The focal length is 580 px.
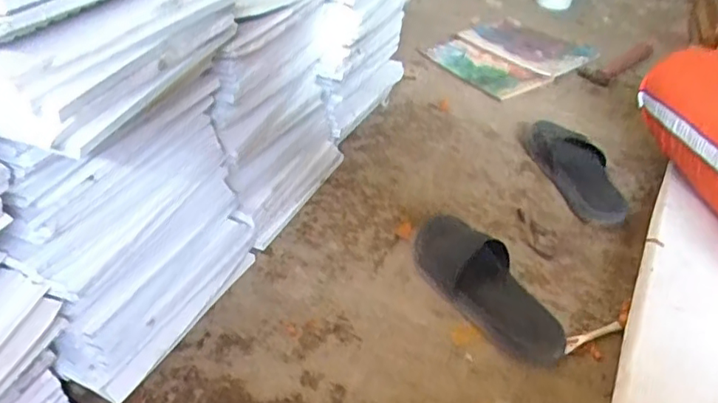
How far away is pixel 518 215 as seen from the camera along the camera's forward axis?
976 mm

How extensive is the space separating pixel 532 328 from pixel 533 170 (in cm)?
38.5

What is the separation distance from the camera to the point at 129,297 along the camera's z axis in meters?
0.656

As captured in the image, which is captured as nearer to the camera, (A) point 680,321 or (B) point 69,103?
(B) point 69,103

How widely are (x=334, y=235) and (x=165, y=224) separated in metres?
0.303

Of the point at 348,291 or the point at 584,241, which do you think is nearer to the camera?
the point at 348,291

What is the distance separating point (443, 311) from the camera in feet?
2.613

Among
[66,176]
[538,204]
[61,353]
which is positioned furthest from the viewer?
[538,204]

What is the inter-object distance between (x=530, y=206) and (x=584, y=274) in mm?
174

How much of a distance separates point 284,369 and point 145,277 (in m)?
0.202

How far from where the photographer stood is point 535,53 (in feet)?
5.016

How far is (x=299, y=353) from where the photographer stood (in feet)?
2.444

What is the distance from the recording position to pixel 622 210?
1000 millimetres

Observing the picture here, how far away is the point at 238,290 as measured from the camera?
82.2cm

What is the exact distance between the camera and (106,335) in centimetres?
63.3

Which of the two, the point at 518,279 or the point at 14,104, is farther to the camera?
the point at 518,279

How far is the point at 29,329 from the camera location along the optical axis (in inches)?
21.64

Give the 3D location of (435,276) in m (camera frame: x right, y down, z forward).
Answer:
(0.110, 0.108, 0.838)

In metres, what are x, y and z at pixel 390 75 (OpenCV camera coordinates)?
(0.066, -0.263, 1.219)

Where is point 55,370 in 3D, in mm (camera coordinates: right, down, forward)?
(-335, 186, 643)

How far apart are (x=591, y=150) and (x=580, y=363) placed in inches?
20.27

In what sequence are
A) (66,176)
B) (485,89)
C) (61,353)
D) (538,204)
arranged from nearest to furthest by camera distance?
(66,176) < (61,353) < (538,204) < (485,89)

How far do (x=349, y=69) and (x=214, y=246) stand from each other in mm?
416
